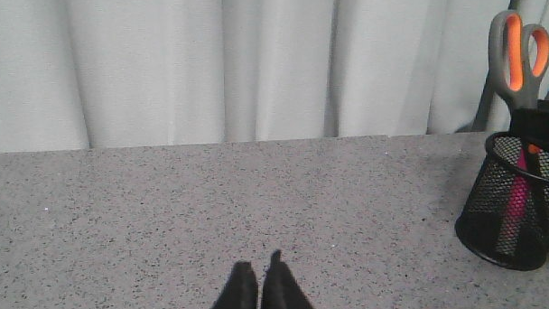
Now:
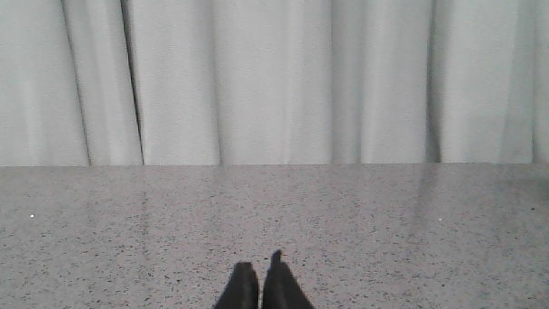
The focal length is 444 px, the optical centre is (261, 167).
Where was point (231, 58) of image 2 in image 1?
[90, 15]
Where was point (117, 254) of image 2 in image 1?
out of view
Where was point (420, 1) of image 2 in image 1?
out of view
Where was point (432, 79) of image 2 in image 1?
[335, 47]
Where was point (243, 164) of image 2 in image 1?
[117, 148]
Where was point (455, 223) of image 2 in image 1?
[348, 252]
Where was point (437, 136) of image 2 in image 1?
[337, 109]
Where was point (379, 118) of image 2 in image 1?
[277, 93]
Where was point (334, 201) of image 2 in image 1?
[223, 218]
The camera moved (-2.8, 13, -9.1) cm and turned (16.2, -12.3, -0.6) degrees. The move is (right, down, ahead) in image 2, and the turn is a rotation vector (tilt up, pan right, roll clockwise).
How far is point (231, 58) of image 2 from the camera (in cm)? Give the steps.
Match in image 1: (90, 15)
Lens distortion: small
Without the rotation = (90, 15) rotated by (-16.2, 12.3, 0.6) degrees = (200, 150)
Shift in y = 150 − 58 = 92 px
Pixels from centre = 150 − 167 = -17 px
Depth = (focal length × move down − pixels from centre × move ahead) / shift = (444 × 13 − (-17) × (-9.1)) / 92 = (5772 − 154.7) / 92 = 5617.3 / 92 = 61.1 cm
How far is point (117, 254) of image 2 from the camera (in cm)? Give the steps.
Match in image 1: out of view, so can't triangulate
Depth by eye ≈ 37.3 cm
